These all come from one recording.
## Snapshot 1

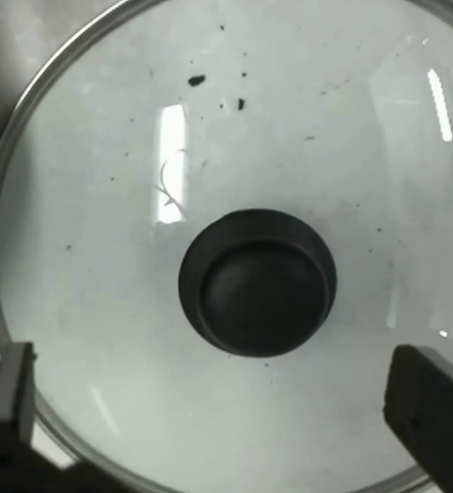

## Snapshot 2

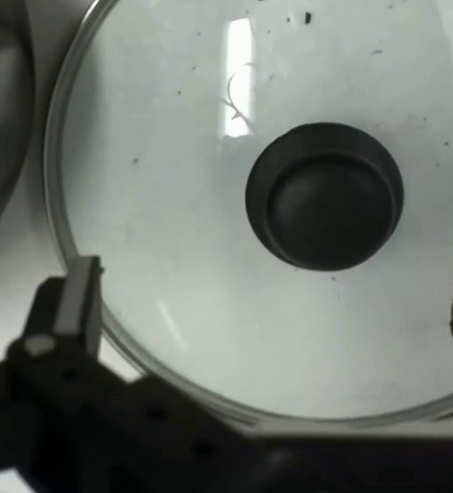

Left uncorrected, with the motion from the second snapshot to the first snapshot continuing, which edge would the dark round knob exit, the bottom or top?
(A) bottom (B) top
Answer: (A) bottom
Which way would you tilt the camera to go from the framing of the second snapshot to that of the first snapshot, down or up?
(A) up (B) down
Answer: (A) up
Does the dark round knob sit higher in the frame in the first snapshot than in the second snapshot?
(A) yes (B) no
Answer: (B) no
